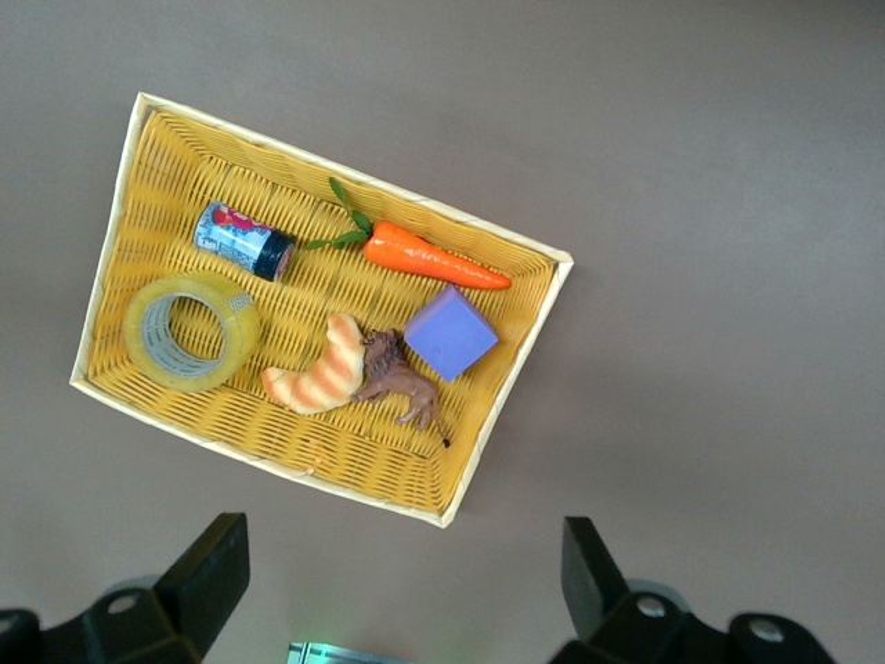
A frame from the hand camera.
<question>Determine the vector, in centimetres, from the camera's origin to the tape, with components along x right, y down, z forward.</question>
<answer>[-28.0, 1.2, 50.8]</answer>
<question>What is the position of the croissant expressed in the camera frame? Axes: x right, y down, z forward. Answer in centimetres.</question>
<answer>[-12.2, 5.3, 52.6]</answer>
